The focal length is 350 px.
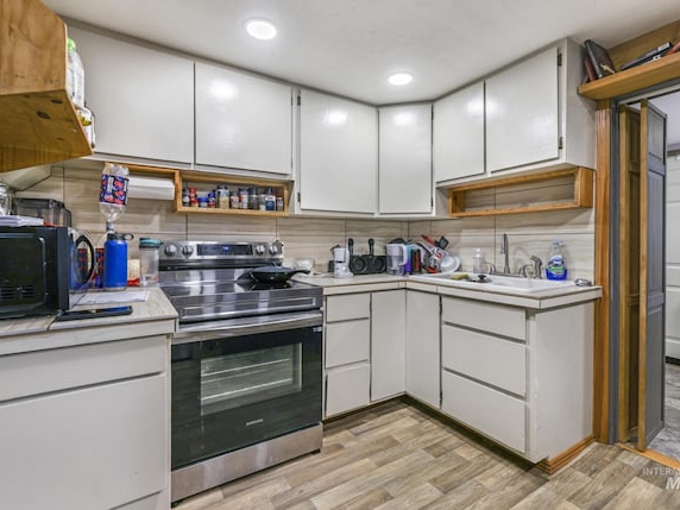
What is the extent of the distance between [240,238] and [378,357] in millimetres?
1220

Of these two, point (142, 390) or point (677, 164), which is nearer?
point (142, 390)

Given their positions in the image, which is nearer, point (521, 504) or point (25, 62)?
point (25, 62)

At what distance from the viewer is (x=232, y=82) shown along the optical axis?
2081mm

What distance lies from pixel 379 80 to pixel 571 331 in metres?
1.88

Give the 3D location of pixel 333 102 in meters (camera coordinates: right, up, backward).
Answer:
(-0.04, 1.07, -2.44)

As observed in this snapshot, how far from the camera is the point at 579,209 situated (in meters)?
1.99

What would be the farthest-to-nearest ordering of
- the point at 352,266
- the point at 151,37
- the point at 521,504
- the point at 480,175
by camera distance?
1. the point at 352,266
2. the point at 480,175
3. the point at 151,37
4. the point at 521,504

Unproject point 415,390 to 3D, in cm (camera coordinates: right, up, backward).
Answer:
(51, -91, -233)

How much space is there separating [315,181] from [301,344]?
43.9 inches

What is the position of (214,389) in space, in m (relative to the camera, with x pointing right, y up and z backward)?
(-0.58, -0.62, -1.62)

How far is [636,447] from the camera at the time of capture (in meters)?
1.85

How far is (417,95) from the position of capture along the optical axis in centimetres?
251

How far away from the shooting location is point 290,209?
2.36m

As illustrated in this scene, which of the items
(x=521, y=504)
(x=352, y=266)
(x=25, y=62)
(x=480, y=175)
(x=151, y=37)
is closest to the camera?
(x=25, y=62)

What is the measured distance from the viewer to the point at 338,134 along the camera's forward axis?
2.46m

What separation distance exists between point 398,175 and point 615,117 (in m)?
1.32

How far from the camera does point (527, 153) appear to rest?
77.1 inches

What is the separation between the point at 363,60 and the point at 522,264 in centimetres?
166

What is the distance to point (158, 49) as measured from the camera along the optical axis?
6.24 feet

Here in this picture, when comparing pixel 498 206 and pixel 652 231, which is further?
pixel 498 206

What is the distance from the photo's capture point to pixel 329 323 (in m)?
2.08

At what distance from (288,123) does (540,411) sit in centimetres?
217
